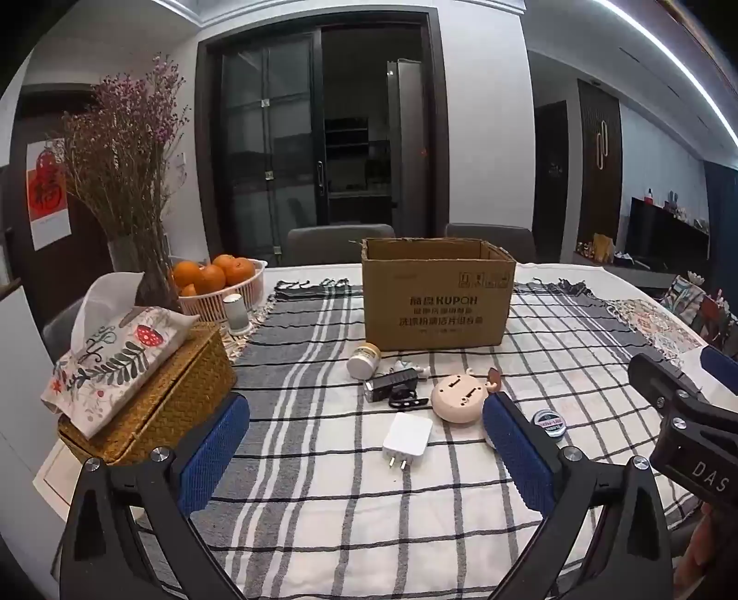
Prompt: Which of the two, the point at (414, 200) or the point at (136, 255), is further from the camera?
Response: The point at (414, 200), it's more distant.

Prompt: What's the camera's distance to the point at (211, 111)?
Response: Roughly 1.31 m from the viewpoint.

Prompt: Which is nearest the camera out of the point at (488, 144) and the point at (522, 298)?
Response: Should be the point at (522, 298).

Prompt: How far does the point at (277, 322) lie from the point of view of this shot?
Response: The camera is 0.55 m from the point at (277, 322).

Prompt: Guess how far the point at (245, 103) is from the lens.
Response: About 1.32 m.

